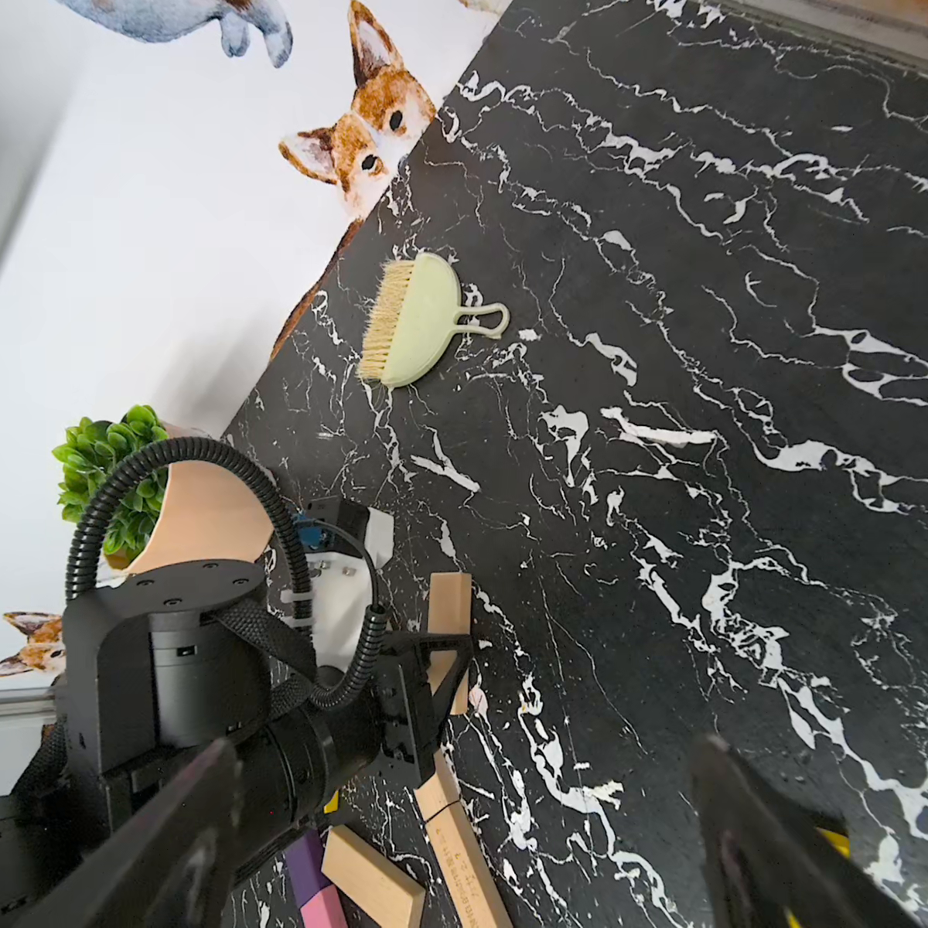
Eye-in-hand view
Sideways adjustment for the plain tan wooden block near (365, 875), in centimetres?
I'd say 8 cm left.
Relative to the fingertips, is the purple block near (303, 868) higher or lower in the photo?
In the photo, the purple block near (303, 868) appears lower than the fingertips.
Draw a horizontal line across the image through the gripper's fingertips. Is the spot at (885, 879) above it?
No.
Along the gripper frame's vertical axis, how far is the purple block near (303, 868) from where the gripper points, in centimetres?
In the gripper's own frame, the vertical correction needed to align with the purple block near (303, 868) is 36 cm down.
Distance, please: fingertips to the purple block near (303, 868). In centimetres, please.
Looks like 42 cm.
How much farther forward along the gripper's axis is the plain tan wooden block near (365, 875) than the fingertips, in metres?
The plain tan wooden block near (365, 875) is 0.15 m ahead.
